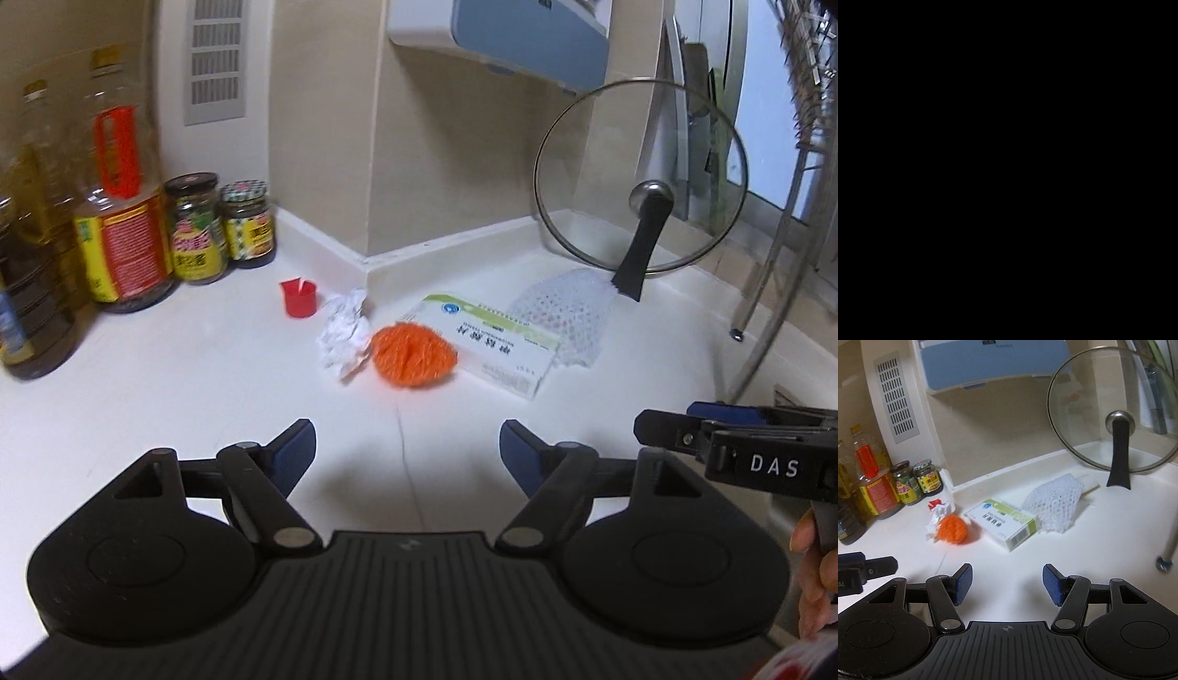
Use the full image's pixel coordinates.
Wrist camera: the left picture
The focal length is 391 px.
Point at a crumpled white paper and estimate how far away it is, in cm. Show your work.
Position in the image: (346, 335)
Edges: (321, 331), (371, 338)
Apparent span = sqrt((371 - 321)^2 + (338 - 331)^2) = 50 px
True span: about 4.2 cm
Depth = focal length * true span / apparent span = 391 * 4.2 / 50 = 32.8 cm
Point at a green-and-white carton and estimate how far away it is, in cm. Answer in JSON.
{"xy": [490, 342], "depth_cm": 33.2}
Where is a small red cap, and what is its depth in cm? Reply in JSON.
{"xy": [298, 298], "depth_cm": 36.9}
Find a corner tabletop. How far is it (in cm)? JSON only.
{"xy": [157, 387], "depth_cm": 28.0}
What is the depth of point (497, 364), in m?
0.31
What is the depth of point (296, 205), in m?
0.44
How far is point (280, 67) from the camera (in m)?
0.37
